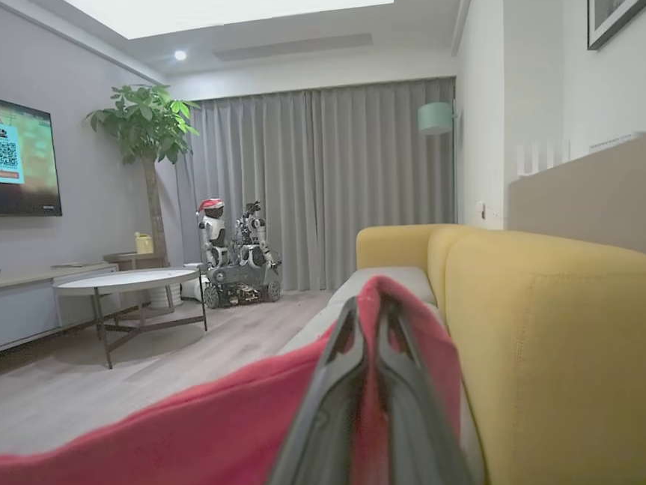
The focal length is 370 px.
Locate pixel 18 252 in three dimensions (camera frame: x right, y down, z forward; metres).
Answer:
(-2.020, 0.077, 2.653)

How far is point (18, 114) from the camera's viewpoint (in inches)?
104.56

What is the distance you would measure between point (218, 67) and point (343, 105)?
1400 mm

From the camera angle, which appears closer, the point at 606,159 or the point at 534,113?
the point at 606,159

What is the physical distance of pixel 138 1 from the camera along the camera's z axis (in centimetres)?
289.3

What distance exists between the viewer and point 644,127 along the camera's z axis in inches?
40.88

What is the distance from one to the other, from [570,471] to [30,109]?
11.395 feet

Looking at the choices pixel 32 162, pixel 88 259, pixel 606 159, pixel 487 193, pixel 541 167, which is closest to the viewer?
pixel 606 159

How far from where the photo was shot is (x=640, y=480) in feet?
1.58

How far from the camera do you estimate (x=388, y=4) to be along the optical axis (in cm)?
301.2

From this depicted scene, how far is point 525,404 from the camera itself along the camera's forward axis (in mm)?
530

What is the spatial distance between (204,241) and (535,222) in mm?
3261

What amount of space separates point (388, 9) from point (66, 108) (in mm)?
2636

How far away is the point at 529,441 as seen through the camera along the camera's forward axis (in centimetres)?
52.9

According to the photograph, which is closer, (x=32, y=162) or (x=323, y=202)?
(x=32, y=162)

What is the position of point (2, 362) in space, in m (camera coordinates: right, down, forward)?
(-1.971, 0.742, 2.385)

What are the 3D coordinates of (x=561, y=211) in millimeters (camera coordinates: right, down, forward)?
(730, -100, 1061)

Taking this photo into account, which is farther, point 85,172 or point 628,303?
point 85,172

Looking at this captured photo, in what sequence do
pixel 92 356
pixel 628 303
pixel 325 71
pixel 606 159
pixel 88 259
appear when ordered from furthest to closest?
pixel 325 71 → pixel 88 259 → pixel 92 356 → pixel 606 159 → pixel 628 303

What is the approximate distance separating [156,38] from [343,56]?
66.81 inches

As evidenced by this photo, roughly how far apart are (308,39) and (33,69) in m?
2.15

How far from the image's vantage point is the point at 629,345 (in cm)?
47.5

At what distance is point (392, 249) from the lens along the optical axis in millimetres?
2991
